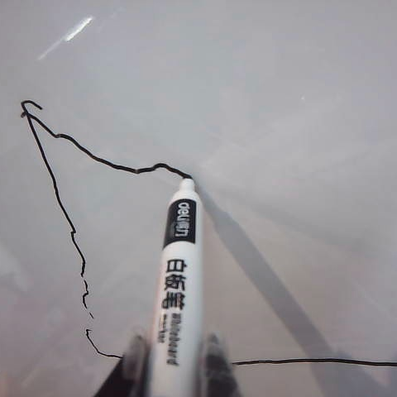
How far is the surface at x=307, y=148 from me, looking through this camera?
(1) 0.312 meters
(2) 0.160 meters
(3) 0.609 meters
2
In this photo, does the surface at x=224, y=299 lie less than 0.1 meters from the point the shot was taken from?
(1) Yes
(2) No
2
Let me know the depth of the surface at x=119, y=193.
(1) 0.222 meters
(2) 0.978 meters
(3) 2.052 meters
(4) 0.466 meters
1
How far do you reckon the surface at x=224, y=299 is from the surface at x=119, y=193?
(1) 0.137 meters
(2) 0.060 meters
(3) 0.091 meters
3
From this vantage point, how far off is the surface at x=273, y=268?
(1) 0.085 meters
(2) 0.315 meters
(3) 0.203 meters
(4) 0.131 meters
3
